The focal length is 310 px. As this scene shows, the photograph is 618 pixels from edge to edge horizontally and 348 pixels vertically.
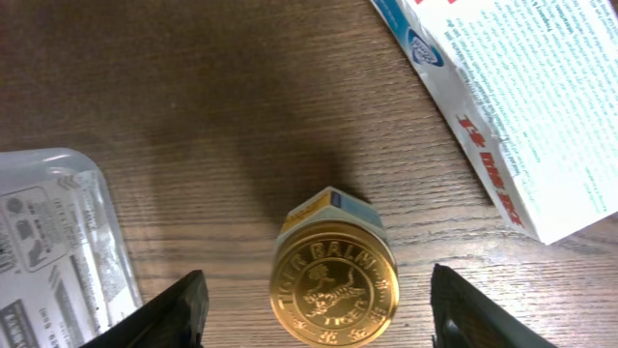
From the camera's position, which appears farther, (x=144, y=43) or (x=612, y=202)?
(x=144, y=43)

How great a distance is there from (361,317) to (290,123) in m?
0.081

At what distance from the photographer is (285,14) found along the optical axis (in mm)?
129

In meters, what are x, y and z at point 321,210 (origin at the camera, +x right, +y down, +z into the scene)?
(0.005, 0.012, 0.106)

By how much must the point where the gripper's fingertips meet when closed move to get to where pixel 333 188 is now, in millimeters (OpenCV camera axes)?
(12, -28, 40)

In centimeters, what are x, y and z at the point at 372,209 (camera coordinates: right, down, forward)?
(2.8, 1.5, 13.3)

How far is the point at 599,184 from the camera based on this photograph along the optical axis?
98 millimetres

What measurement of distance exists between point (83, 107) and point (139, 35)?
4.3 cm

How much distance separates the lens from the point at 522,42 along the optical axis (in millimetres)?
92

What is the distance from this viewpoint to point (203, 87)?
5.39 inches

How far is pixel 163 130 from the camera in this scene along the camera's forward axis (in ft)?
0.467

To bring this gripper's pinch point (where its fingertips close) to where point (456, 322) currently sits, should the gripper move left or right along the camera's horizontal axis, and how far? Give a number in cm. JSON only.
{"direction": "right", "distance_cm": 3.7}

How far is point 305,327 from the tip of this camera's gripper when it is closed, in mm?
12

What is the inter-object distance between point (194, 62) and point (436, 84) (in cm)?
10.0

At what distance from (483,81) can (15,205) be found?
0.155 m

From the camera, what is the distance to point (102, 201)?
0.136 m

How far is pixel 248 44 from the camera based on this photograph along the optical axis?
0.433 feet

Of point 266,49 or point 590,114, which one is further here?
point 266,49

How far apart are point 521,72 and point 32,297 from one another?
0.549 ft

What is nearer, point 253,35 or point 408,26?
point 408,26

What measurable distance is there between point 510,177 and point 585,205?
0.080 ft

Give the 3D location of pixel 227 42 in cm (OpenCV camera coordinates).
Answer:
(-3.3, -5.6, 13.3)

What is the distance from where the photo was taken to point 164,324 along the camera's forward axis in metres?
0.068

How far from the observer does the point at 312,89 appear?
133mm

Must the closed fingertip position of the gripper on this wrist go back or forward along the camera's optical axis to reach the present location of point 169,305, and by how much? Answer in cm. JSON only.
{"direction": "back", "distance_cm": 2.4}
